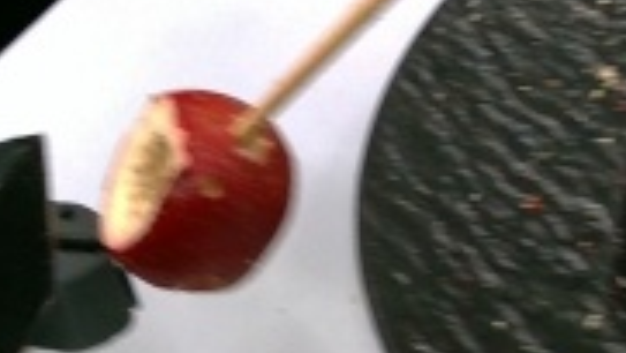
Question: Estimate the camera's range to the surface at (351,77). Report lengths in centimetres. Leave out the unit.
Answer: 27.3

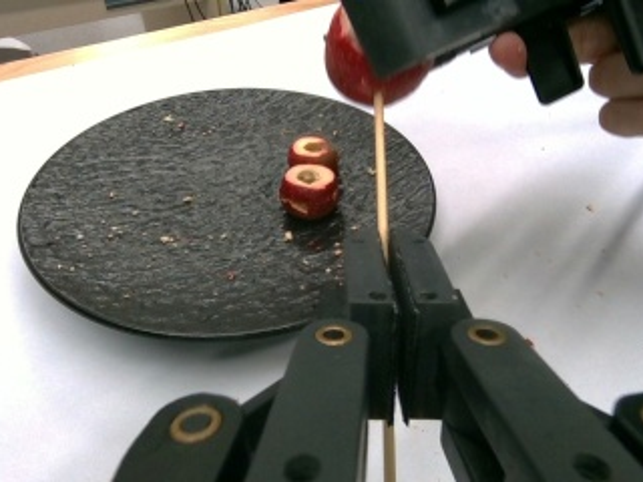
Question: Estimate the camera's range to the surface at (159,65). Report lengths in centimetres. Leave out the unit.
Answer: 38.7

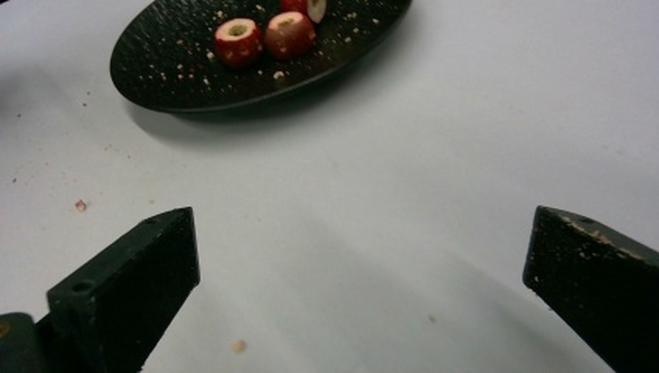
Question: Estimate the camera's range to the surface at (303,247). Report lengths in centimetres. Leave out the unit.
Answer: 14.0

